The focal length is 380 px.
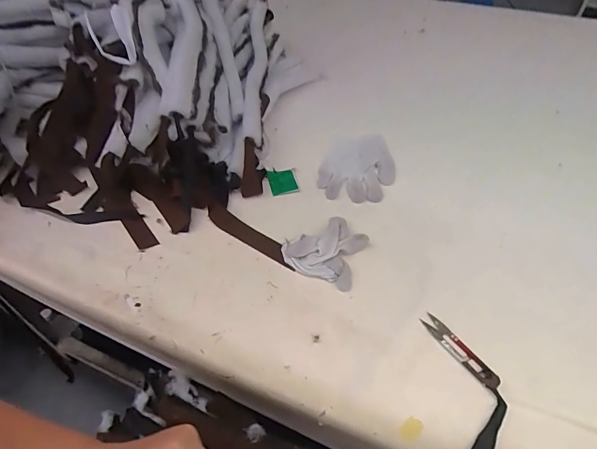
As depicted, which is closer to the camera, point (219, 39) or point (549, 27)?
point (219, 39)

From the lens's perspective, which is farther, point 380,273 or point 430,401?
point 380,273

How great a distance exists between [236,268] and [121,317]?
0.15 m

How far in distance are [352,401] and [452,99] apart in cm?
92.9

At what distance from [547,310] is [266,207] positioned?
406 millimetres

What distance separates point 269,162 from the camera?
661 millimetres

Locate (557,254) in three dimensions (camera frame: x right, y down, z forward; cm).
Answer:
(36.0, 4.2, 52.5)

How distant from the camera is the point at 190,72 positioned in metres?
0.61

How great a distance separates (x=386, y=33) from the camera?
3.357ft

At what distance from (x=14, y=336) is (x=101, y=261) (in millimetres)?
878

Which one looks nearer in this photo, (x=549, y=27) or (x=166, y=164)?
(x=166, y=164)

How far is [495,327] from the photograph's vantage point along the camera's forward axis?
1.470 feet

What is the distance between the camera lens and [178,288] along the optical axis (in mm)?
497

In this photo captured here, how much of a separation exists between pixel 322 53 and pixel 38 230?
69.6cm

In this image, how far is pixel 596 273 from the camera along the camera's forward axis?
0.51 metres

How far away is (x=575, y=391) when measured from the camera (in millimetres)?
409

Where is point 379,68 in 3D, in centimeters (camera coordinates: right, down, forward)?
(21.9, -42.0, 102.0)

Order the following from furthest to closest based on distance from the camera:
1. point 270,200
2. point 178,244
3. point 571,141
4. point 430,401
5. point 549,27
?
point 549,27 > point 571,141 > point 270,200 > point 178,244 > point 430,401

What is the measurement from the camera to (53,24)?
68.3cm

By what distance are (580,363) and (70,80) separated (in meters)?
0.85

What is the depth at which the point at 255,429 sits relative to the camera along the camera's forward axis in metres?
0.46

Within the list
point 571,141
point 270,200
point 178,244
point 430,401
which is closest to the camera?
point 430,401

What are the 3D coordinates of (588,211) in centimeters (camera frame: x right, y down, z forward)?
(45.3, -2.1, 58.8)
